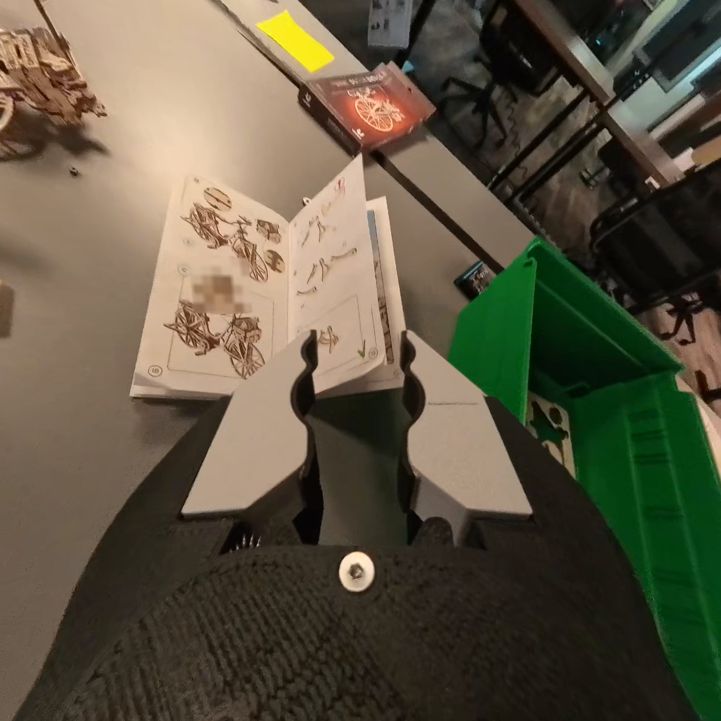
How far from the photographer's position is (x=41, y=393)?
15.4 cm

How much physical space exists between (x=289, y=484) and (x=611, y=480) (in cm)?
35.1

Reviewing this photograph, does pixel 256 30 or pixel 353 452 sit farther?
pixel 256 30

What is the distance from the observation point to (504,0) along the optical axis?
67.46 inches

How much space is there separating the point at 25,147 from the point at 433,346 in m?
0.329

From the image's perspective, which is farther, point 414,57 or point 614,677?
point 414,57

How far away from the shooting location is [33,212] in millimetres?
184

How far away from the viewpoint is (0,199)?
179 mm

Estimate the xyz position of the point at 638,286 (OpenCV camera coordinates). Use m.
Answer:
(1.476, -0.389, 1.616)

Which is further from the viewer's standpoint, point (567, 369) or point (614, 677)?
point (567, 369)

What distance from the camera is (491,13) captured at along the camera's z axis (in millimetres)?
2025

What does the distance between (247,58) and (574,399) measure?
0.541 meters

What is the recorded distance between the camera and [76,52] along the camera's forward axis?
0.785ft

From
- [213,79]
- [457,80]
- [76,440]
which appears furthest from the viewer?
[457,80]

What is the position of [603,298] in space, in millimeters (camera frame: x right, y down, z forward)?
(221, -56, 277)

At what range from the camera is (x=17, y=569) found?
130 millimetres

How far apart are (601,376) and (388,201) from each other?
31.1 centimetres

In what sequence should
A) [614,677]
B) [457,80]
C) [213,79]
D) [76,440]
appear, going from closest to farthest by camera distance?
[614,677], [76,440], [213,79], [457,80]

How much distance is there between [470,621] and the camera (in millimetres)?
45

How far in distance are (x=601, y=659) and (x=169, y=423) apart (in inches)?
7.69

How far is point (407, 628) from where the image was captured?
0.144ft

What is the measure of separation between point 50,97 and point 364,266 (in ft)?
0.729

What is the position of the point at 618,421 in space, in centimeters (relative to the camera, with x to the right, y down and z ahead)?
(26.8, 6.3, 31.6)
